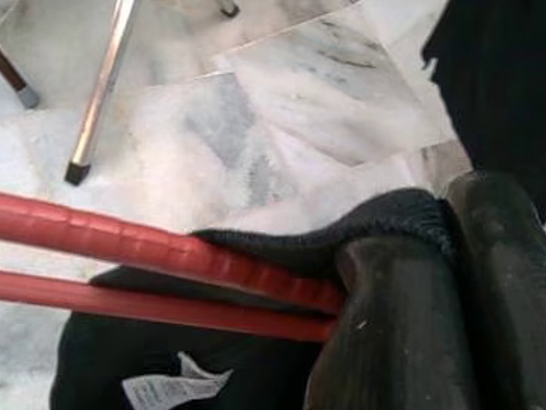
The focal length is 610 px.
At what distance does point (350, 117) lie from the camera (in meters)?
1.103

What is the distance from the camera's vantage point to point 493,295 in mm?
64

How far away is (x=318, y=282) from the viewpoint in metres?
0.101

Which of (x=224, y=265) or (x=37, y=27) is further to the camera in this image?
(x=37, y=27)

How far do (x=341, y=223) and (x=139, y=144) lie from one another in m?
0.929

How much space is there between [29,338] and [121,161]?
0.969ft

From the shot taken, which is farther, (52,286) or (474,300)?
(52,286)

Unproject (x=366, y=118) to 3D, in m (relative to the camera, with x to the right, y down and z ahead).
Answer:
(0.171, -0.155, 1.109)

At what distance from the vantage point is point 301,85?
1.117 meters

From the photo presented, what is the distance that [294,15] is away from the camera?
1.205 metres

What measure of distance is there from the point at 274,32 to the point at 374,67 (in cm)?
19.9

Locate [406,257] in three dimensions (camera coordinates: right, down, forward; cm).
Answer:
(1.6, 0.6, 7.4)

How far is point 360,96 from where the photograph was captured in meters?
1.134

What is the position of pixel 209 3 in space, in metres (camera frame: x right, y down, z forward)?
(-0.114, -0.369, 1.174)

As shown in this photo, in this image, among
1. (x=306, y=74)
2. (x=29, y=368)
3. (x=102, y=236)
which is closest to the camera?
(x=102, y=236)

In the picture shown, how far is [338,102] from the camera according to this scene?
111.6 cm

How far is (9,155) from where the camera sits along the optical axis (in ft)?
3.088

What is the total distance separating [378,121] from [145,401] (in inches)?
37.56

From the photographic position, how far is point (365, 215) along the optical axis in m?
0.089

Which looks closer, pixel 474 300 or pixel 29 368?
pixel 474 300

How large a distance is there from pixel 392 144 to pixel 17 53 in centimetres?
63.1

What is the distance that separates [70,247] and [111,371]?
0.123m

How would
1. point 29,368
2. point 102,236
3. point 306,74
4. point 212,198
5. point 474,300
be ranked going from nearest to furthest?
1. point 474,300
2. point 102,236
3. point 29,368
4. point 212,198
5. point 306,74
